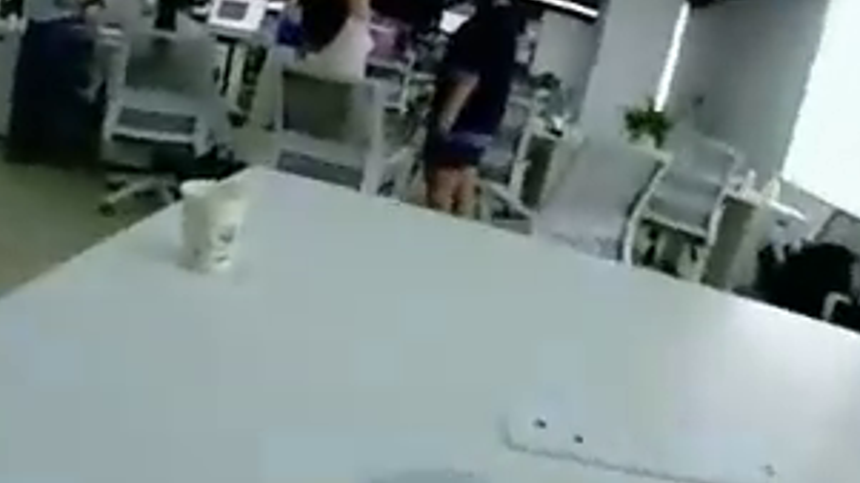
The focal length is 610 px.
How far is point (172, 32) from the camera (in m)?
2.393
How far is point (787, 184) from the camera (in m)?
3.606
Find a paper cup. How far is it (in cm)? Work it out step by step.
Pixel: (212, 204)
Edges: (212, 184), (212, 270)
Size in pixels = 270 − 184 = 86 px
True size ≈ 8.7 cm
Depth = focal length × true size / size in pixels = 610 × 8.7 / 86 = 61.7 cm
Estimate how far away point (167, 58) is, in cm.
243.7
